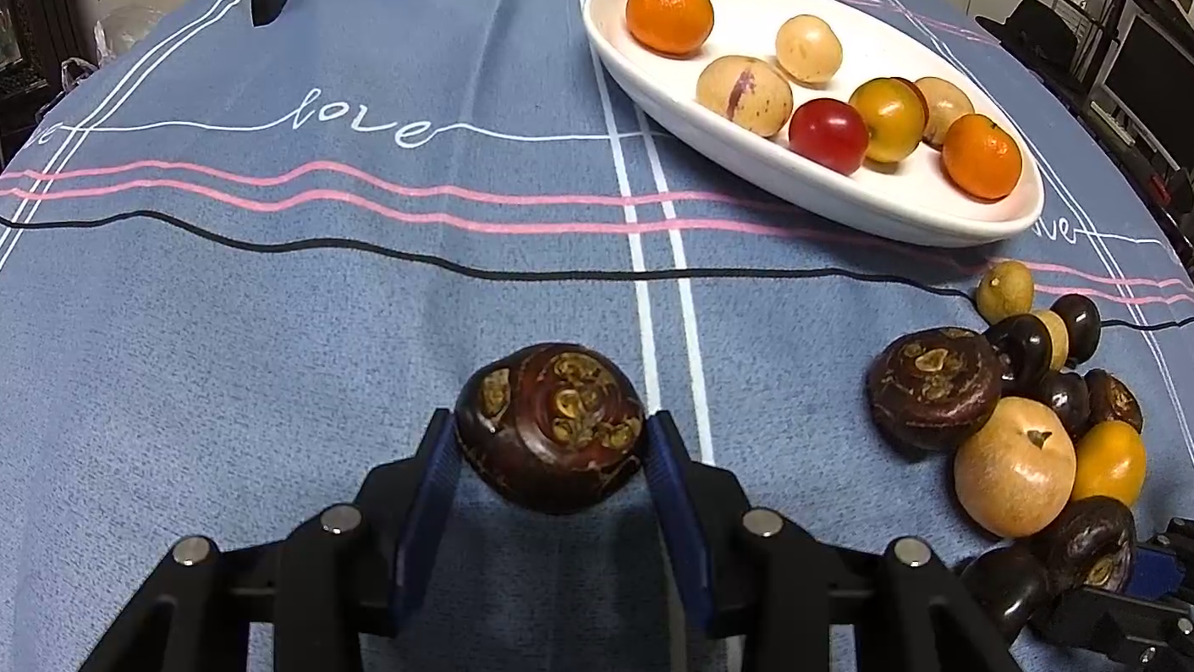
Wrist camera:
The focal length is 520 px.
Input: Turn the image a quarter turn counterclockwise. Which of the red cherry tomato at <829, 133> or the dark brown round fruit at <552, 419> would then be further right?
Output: the dark brown round fruit
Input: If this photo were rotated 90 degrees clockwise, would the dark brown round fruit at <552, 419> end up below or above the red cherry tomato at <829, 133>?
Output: above
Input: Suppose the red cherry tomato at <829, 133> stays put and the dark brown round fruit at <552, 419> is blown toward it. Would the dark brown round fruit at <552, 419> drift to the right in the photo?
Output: yes
